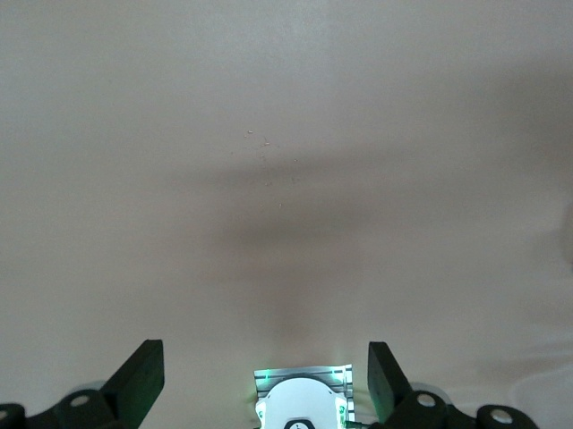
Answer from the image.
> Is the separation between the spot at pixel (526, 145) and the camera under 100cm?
Yes.
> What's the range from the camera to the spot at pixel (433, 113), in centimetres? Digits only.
50.7
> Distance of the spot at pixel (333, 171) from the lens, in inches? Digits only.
21.3
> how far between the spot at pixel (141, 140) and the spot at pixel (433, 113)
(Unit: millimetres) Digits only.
437
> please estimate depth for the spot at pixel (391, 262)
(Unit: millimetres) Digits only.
599
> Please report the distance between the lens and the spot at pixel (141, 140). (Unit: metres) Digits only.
0.523
